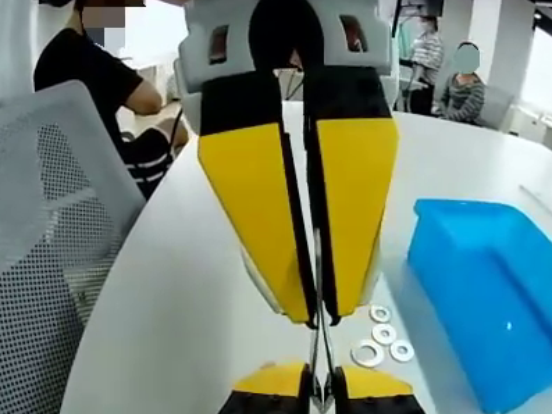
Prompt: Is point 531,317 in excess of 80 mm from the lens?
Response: Yes

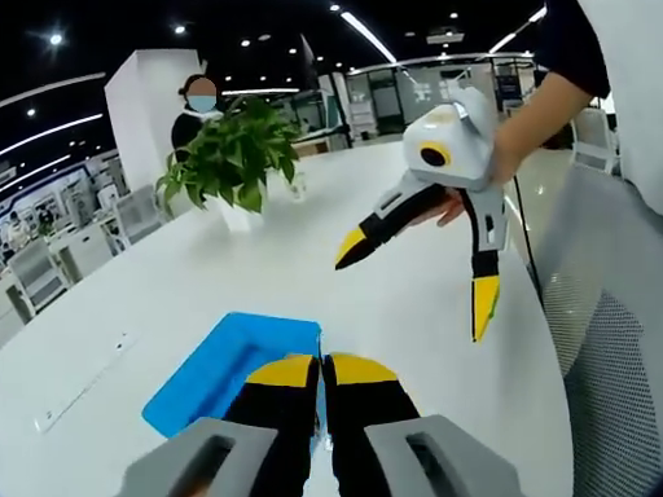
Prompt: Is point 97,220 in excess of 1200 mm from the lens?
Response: Yes

